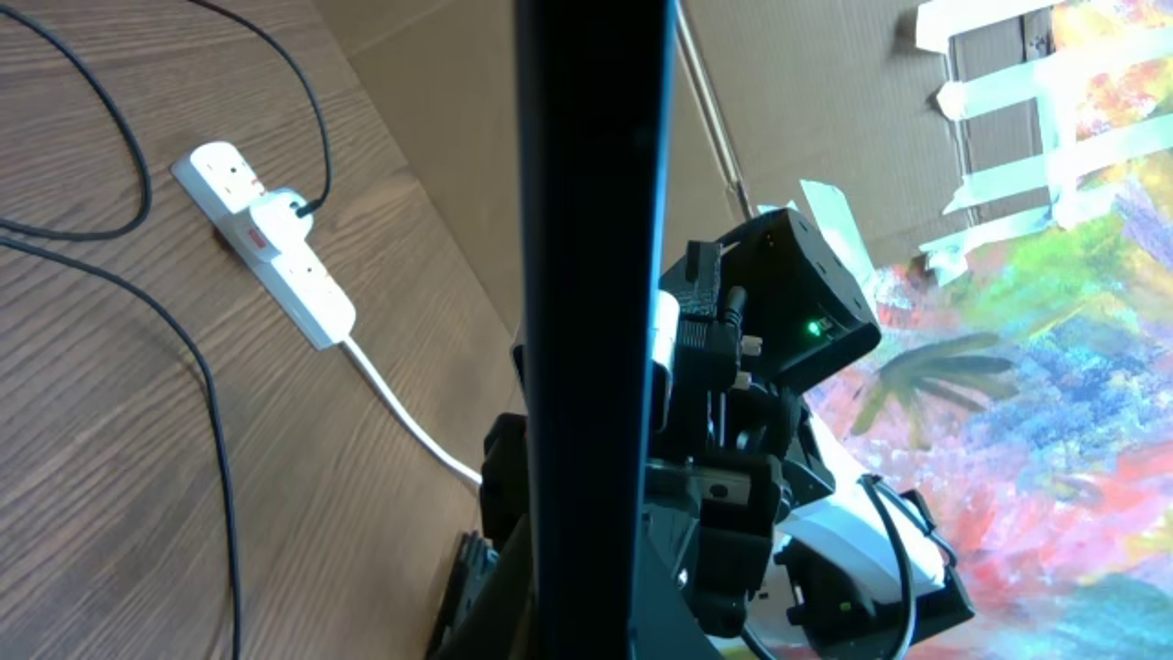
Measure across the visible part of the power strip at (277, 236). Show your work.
Actual size ~ 6.6 cm
Opposite edges: (245, 263), (302, 217)
Size in the image = sqrt((302 - 245)**2 + (263 - 217)**2) = 73 px
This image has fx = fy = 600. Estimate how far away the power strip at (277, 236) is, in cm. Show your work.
Depth = focal length * actual size / size in the image = 600 * 6.6 / 73 = 54.2 cm
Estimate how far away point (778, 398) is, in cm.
26.5
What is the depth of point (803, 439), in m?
0.310
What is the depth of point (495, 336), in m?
0.966
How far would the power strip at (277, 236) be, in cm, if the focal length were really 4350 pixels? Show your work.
Depth = focal length * actual size / size in the image = 4350 * 6.6 / 73 = 393.3 cm
